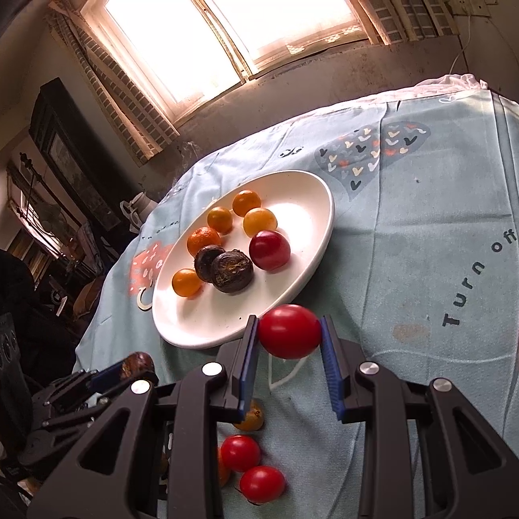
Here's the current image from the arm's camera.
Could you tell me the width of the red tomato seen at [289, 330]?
Around 3.0 cm
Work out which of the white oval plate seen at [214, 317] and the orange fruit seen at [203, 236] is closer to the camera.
The white oval plate
